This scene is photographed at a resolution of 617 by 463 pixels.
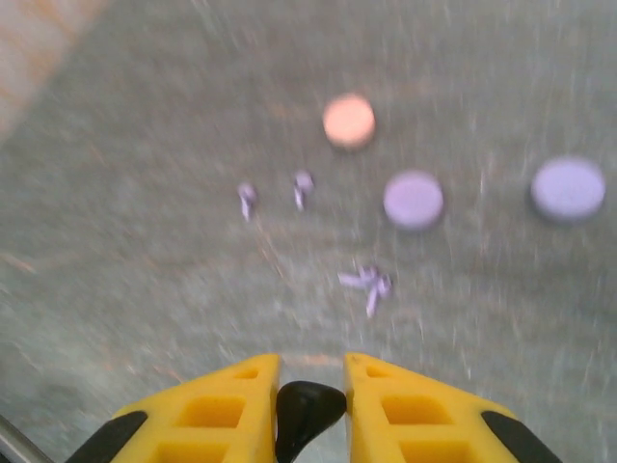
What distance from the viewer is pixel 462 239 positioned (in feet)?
1.023

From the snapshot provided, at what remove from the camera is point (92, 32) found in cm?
55.8

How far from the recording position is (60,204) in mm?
443

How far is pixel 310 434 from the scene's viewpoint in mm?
88

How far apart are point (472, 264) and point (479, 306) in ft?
0.109

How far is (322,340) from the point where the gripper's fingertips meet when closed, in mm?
224

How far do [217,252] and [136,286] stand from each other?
0.091 meters

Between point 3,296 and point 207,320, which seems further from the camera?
point 3,296

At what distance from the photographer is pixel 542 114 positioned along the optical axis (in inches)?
13.21

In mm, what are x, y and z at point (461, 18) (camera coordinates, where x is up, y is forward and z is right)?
(223, 397, 158)

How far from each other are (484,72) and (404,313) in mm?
248

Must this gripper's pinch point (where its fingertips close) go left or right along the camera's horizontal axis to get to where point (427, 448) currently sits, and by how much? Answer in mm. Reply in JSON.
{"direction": "right", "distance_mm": 17}

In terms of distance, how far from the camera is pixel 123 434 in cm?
5.7

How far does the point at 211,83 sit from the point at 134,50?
156 mm

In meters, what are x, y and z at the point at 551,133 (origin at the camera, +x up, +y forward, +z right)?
(0.083, 0.327, 0.209)

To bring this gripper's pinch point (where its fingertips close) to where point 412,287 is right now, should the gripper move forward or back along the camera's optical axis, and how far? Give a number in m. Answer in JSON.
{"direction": "forward", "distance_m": 0.214}

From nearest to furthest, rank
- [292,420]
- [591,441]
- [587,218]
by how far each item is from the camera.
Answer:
[292,420]
[591,441]
[587,218]

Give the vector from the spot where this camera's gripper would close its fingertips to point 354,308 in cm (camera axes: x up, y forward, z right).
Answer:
(-3.1, 22.0, 3.4)

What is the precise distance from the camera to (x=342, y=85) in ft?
1.322

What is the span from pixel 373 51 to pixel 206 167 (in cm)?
22.1

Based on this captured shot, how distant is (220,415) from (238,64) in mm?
454

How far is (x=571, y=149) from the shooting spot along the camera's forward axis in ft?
1.041

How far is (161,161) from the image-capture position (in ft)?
1.400

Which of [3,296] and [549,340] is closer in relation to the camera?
[549,340]

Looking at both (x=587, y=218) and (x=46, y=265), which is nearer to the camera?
(x=587, y=218)

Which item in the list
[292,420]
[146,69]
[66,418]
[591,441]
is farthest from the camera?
[146,69]

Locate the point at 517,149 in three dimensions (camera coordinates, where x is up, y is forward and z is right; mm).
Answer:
(69, 329, 180)
